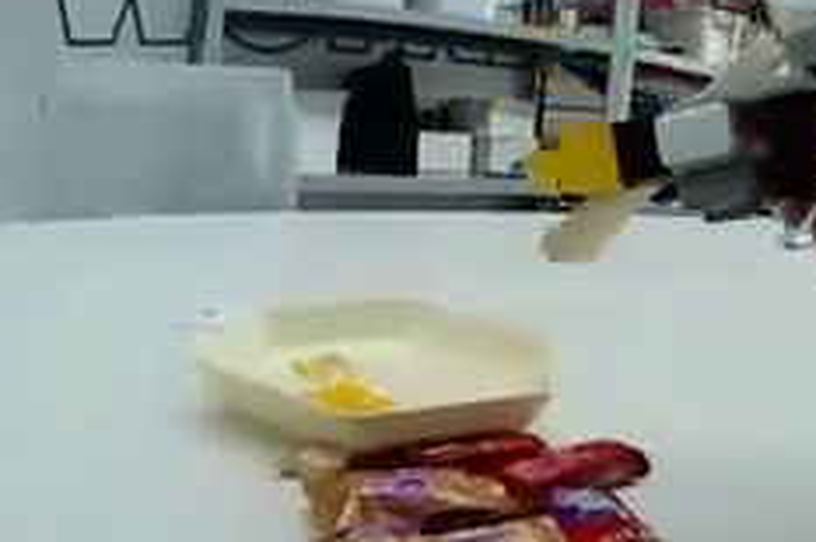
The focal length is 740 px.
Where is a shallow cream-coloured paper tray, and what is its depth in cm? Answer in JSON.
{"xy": [460, 372], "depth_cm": 48.4}
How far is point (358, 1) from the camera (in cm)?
218.2
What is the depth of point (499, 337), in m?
0.499
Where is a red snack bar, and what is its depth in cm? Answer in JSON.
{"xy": [593, 459], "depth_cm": 35.2}
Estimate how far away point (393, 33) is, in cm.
256.0
